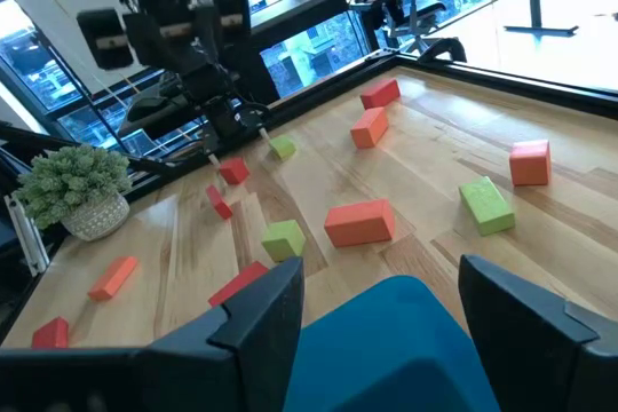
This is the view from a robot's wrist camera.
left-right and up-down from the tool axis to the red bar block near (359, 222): 0.1 inches left; 3.1 inches down.
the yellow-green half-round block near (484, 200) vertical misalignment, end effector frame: 2.1 inches down.
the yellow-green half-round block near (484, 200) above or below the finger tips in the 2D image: Above.
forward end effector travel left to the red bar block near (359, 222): 8.9 inches.
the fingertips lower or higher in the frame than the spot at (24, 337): Higher.
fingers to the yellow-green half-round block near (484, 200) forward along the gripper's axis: 8.4 inches.
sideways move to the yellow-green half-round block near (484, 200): 4.2 inches right.
